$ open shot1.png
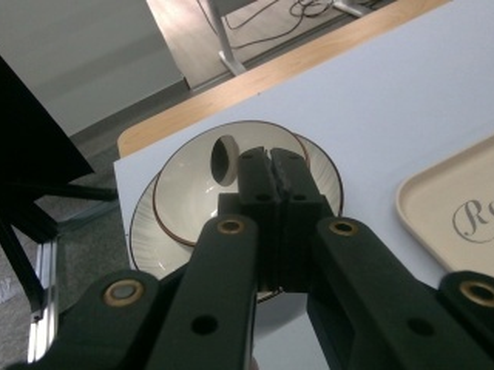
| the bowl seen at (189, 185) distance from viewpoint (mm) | 271 |
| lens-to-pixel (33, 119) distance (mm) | 1098 |
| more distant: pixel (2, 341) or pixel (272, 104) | pixel (2, 341) |
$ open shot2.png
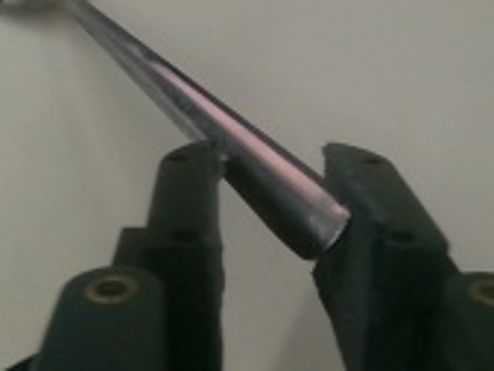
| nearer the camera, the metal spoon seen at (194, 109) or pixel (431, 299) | pixel (431, 299) |
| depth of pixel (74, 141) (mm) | 173 |
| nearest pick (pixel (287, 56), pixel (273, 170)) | pixel (273, 170) |
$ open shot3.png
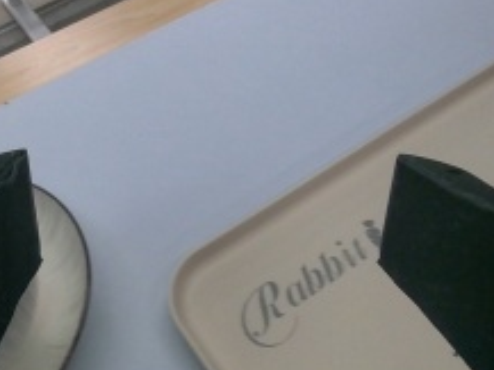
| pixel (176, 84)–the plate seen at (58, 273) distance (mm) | 185 |
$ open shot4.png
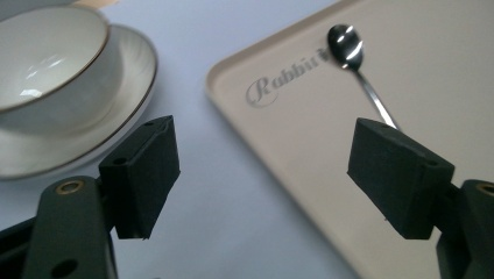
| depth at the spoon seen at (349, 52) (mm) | 243 |
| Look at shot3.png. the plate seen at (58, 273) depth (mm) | 265 |
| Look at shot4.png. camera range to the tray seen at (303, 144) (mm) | 203 |
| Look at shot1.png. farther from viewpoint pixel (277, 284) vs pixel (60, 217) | pixel (60, 217) |
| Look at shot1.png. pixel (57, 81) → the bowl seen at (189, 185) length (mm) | 1515 |
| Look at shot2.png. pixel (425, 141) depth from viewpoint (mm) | 156 |
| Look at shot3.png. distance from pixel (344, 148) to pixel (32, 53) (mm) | 315 |
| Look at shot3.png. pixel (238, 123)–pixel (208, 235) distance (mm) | 96 |
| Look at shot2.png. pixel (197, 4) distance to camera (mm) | 183 |
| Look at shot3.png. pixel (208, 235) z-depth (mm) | 301 |
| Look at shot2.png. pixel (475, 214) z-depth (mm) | 147 |
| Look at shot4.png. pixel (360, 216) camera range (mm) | 170 |
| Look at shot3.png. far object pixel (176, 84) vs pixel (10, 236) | pixel (176, 84) |
